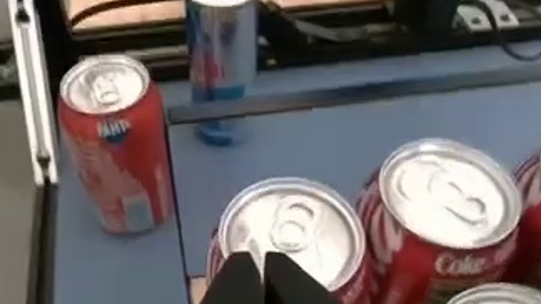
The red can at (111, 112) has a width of 5.9 cm.
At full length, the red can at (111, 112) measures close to 12.4 cm.
